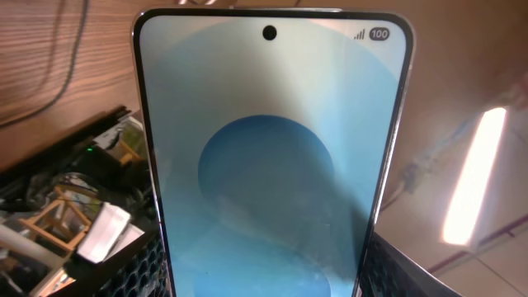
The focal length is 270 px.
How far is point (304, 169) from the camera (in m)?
0.079
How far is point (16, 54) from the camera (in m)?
0.239
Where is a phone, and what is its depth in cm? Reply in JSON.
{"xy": [272, 85], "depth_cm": 7.0}
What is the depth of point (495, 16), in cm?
168.5
